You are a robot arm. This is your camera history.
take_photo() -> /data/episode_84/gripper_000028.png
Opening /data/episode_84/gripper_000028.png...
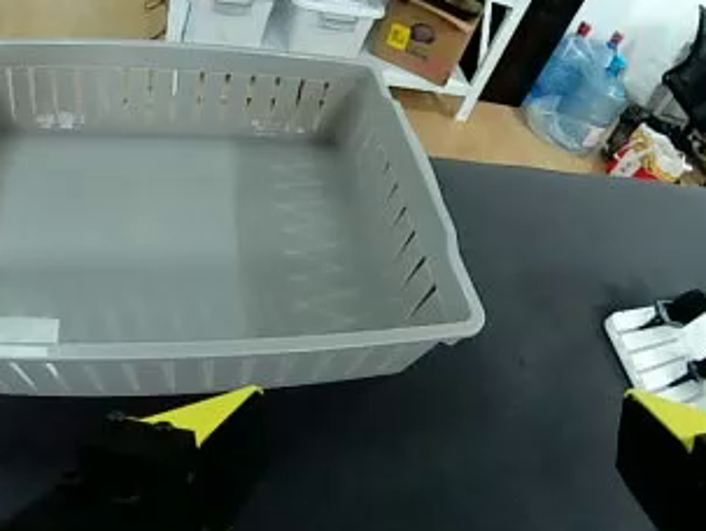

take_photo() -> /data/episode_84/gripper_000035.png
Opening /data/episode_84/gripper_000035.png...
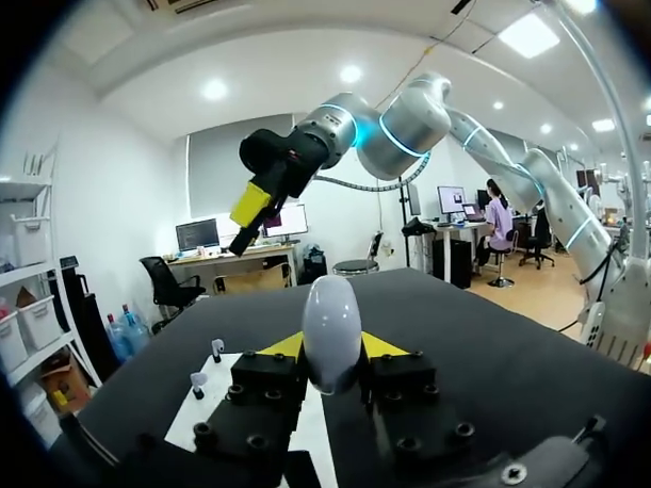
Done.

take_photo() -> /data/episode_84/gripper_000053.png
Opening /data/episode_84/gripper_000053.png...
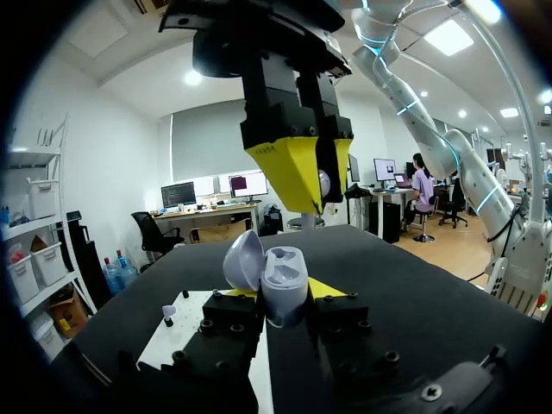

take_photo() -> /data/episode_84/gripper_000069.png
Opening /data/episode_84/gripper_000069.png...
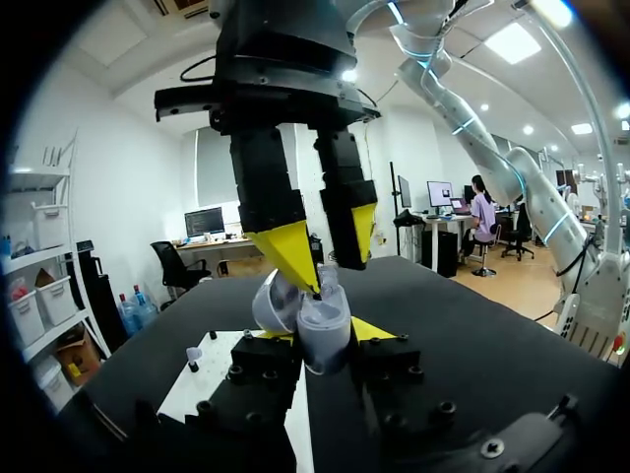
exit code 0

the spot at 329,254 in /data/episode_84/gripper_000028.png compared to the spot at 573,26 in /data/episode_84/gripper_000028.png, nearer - The spot at 329,254 in /data/episode_84/gripper_000028.png.
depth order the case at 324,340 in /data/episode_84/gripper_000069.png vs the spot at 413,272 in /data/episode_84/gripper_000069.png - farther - The spot at 413,272 in /data/episode_84/gripper_000069.png.
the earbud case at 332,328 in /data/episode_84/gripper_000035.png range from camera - 0.08m.
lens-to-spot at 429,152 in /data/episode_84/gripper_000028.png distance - 1.70m.
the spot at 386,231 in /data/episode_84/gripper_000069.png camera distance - 3.01m.
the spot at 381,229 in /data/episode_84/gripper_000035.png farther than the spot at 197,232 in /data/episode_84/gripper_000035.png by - 0.42m.
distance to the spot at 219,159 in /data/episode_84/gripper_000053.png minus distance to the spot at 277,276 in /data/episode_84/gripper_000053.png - 2.69m.
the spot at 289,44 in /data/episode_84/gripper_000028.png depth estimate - 1.52m.
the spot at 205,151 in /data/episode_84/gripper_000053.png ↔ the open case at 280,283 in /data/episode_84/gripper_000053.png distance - 3.14m.
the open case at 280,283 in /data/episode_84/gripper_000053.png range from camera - 0.08m.
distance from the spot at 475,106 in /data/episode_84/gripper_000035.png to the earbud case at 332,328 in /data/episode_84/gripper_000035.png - 3.80m.
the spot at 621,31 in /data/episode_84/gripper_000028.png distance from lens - 2.09m.
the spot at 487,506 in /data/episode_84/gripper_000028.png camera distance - 0.26m.
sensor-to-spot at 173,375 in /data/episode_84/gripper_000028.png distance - 0.23m.
